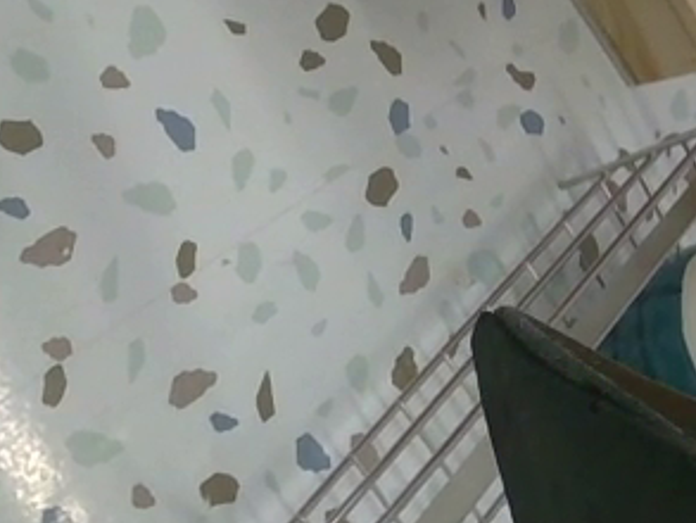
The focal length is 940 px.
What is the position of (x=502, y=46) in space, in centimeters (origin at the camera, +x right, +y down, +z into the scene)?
(7.0, -10.0, 44.5)

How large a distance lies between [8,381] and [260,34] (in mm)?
164

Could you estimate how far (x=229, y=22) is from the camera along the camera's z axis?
0.355m

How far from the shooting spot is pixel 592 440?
10.9 cm

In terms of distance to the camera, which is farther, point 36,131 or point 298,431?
point 298,431

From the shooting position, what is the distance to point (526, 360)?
0.131 metres

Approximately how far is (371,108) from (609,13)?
150 millimetres

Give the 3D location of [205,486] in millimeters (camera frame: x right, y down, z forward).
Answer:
(-52, 81, 338)

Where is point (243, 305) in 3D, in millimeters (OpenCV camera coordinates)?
(-40, 16, 352)

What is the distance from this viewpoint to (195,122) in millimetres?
343

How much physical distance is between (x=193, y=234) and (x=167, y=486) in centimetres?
9.0

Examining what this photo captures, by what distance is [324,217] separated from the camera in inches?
14.85

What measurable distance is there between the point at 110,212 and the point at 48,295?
0.121 ft

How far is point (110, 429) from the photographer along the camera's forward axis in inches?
12.46

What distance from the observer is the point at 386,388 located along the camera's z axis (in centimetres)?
39.2

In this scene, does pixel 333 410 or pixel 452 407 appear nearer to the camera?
pixel 333 410

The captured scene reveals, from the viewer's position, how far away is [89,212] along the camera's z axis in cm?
31.5

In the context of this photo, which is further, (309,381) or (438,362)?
(438,362)

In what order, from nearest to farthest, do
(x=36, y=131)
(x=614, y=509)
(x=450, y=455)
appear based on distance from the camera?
(x=614, y=509)
(x=36, y=131)
(x=450, y=455)

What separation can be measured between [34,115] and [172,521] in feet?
0.493

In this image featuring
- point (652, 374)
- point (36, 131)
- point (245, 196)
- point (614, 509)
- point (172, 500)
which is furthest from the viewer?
point (652, 374)

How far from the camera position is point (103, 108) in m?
0.320

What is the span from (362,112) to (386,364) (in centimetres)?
10.4
